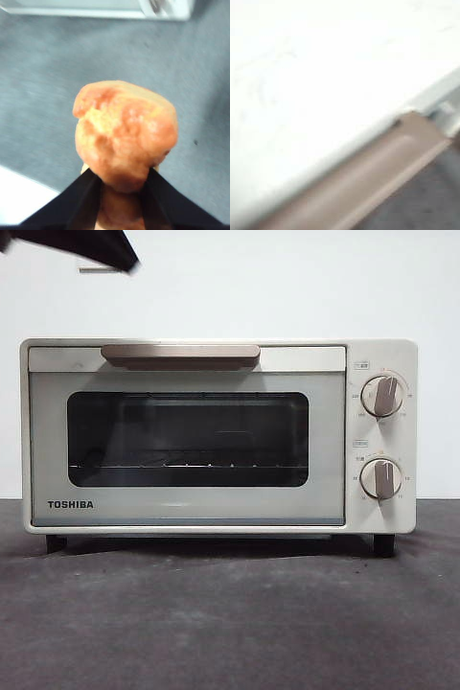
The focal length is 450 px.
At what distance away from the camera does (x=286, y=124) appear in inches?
7.72

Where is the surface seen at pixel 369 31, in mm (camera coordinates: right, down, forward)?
(13, -43, 243)

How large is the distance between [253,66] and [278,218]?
0.070 metres

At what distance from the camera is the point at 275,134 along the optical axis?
0.630 ft

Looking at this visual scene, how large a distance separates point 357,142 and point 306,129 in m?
0.025

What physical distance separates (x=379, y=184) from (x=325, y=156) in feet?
0.092

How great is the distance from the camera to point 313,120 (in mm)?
200

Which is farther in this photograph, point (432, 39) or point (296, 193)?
point (432, 39)

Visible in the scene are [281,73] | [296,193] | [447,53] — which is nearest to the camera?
[296,193]

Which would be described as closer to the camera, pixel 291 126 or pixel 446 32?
pixel 291 126

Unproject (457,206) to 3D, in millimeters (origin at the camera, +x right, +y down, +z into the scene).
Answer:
(110, 90, 434)

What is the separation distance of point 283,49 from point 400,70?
0.186 ft

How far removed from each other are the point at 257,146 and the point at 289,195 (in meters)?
0.023

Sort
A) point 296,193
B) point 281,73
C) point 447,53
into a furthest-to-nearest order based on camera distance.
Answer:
point 447,53 > point 281,73 > point 296,193

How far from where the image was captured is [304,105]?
0.204 metres

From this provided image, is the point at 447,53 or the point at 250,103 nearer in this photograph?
the point at 250,103

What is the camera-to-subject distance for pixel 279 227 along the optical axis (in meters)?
0.181

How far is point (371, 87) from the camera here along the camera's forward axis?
21.9 centimetres

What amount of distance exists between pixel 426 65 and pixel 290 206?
0.337 ft

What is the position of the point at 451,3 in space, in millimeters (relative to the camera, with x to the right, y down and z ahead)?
(63, -66, 274)

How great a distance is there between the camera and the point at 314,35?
23.2 cm

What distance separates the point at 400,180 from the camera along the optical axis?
206mm

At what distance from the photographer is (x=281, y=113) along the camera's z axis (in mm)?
199
